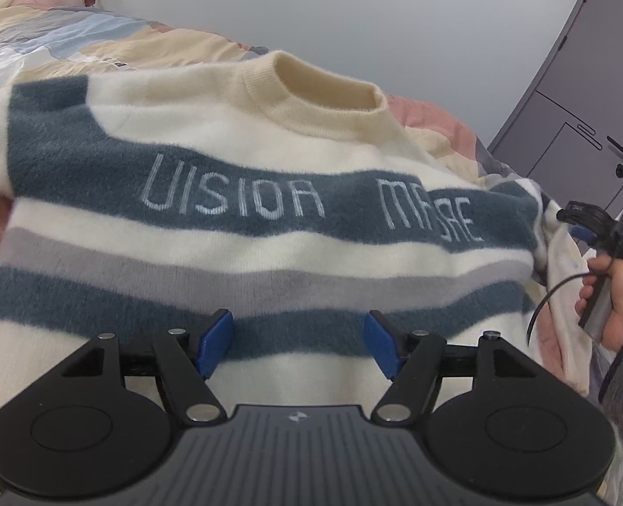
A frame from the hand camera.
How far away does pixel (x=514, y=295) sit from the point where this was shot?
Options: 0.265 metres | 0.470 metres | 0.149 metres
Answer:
0.265 metres
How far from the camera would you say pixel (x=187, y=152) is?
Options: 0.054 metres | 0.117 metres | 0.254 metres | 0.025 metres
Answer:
0.254 metres
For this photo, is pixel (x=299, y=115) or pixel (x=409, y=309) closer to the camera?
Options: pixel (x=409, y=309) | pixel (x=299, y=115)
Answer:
pixel (x=409, y=309)
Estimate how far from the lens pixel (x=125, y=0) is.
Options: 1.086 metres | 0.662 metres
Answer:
1.086 metres
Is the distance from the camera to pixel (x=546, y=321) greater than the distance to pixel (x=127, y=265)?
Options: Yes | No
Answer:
Yes
